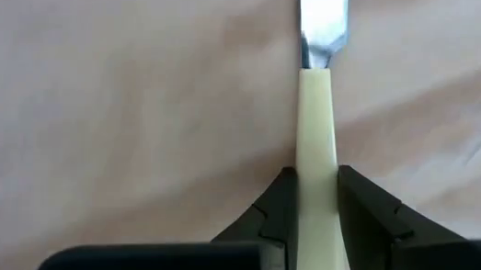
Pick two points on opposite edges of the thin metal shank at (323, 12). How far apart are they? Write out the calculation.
True size ≈ 1.6 cm
Endpoints: (300, 12), (347, 12)
Size in the image = 347 − 300 = 47 px
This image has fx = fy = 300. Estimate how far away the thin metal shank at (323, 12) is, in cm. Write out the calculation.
Distance = focal length × true size ÷ size in the image = 300 × 1.6 ÷ 47 = 10.2 cm
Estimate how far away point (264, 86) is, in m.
0.104
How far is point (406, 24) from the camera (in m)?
0.109
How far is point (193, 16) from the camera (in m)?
0.095
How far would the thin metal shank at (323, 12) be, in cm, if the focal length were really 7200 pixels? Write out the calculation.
Distance = focal length × true size ÷ size in the image = 7200 × 1.6 ÷ 47 = 245.1 cm
